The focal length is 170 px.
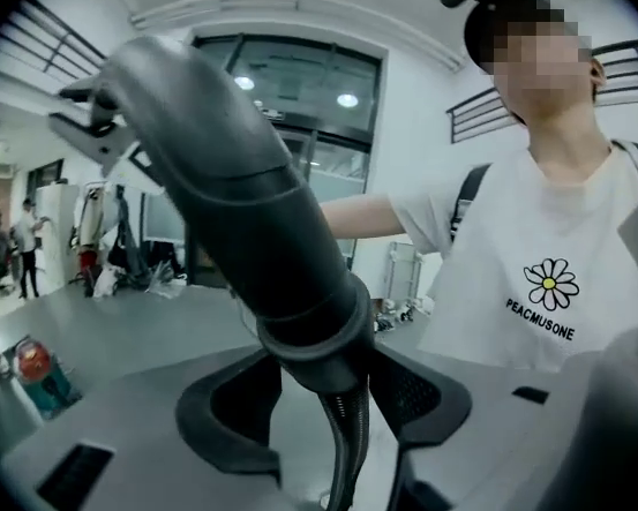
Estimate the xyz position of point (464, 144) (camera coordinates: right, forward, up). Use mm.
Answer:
(2405, 2099, 1886)

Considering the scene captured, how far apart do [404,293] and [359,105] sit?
132.90 inches

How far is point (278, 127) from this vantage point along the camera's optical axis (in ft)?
7.574

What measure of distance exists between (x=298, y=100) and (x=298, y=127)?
60.0 cm

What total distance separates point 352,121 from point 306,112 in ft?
2.577

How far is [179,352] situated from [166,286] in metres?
1.494

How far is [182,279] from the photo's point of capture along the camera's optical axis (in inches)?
98.08

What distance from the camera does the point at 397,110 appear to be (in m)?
2.211

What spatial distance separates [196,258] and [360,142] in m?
3.281

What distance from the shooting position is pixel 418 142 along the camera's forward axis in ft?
7.735

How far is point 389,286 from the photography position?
8.568ft

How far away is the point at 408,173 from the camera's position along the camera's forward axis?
2.463 metres

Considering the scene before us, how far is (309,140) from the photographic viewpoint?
2418mm

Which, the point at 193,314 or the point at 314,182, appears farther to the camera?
the point at 314,182

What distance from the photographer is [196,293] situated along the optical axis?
2.351 meters

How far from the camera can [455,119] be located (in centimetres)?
218.7

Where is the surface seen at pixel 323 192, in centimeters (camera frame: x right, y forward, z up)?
(6.9, 272.0, 102.3)

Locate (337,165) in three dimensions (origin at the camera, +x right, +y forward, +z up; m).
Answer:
(0.290, 2.659, 1.471)

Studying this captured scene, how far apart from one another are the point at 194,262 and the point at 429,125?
15.138 feet
